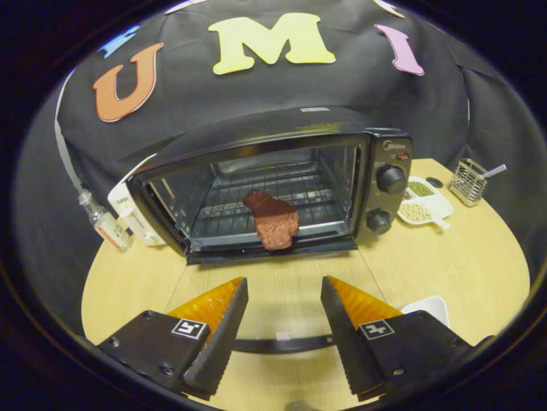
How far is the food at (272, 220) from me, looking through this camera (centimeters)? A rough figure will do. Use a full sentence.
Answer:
In this image, the depth of the food at (272, 220) is roughly 24 cm.
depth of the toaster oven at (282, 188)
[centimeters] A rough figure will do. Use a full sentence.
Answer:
The estimated depth of the toaster oven at (282, 188) from the camera is 35 cm.
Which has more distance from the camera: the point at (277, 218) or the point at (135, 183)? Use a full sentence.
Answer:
Of the point at (135, 183) and the point at (277, 218), the one with the larger depth is the point at (277, 218).
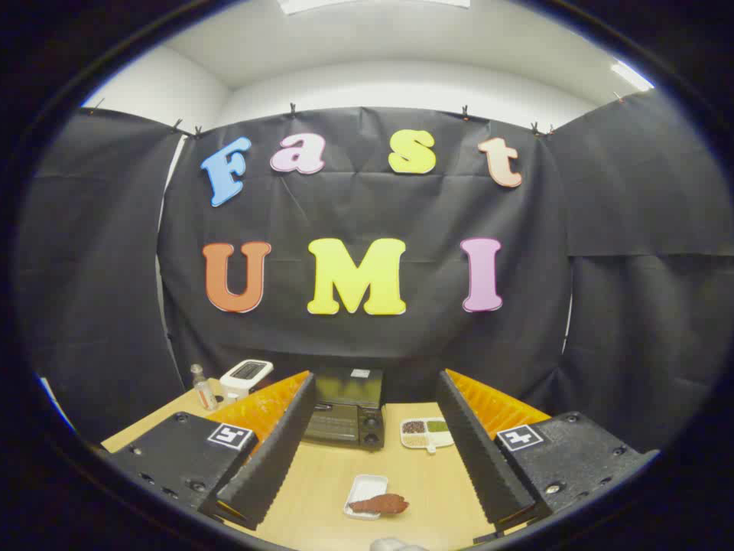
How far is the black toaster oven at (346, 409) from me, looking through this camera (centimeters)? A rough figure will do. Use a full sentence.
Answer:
In this image, the depth of the black toaster oven at (346, 409) is roughly 47 cm.
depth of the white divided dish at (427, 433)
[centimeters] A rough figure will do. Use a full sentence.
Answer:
The estimated depth of the white divided dish at (427, 433) from the camera is 54 cm.
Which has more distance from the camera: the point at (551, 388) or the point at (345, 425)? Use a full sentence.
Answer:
Of the point at (345, 425) and the point at (551, 388), the one with the larger depth is the point at (551, 388).
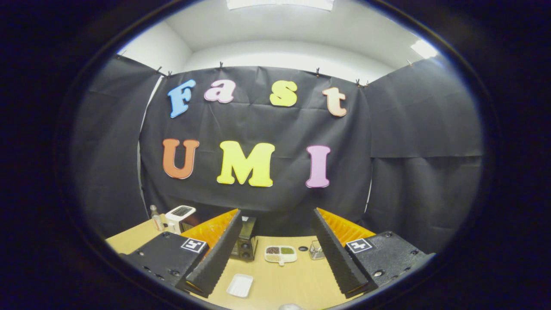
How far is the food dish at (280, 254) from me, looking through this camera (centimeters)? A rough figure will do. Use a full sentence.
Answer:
In this image, the depth of the food dish at (280, 254) is roughly 52 cm.
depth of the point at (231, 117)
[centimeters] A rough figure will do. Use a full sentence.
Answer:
The estimated depth of the point at (231, 117) from the camera is 84 cm.
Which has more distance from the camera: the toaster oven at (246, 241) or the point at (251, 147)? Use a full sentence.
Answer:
Of the point at (251, 147) and the toaster oven at (246, 241), the one with the larger depth is the point at (251, 147).
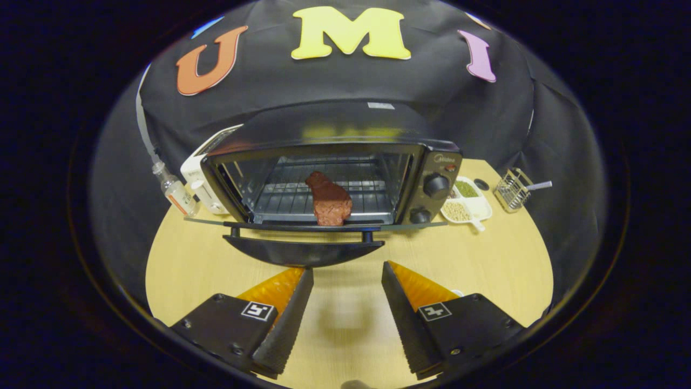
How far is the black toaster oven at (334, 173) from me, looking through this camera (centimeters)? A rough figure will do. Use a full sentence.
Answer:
In this image, the depth of the black toaster oven at (334, 173) is roughly 37 cm.
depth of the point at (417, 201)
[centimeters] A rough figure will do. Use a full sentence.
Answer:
The estimated depth of the point at (417, 201) from the camera is 23 cm.
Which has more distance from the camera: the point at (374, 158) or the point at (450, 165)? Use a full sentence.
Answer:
Of the point at (450, 165) and the point at (374, 158), the one with the larger depth is the point at (374, 158).
